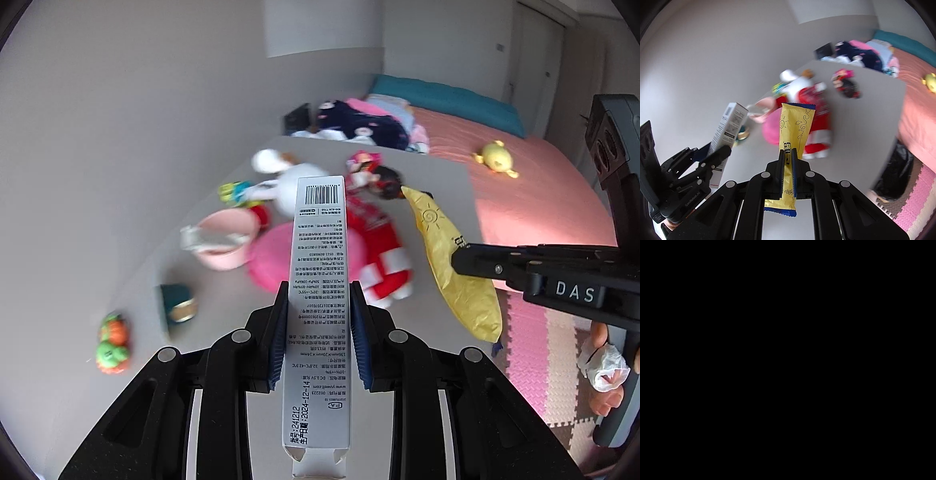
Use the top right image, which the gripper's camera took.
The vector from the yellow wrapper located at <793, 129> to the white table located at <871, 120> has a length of 23.0cm.
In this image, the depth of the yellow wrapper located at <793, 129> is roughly 13.3cm.
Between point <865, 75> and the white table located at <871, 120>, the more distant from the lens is point <865, 75>.
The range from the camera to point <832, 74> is 40.1cm.
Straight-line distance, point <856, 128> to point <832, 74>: 26.4cm.
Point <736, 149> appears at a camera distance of 36.5cm.
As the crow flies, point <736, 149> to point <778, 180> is 34.1cm.
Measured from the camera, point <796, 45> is 46.8cm away.
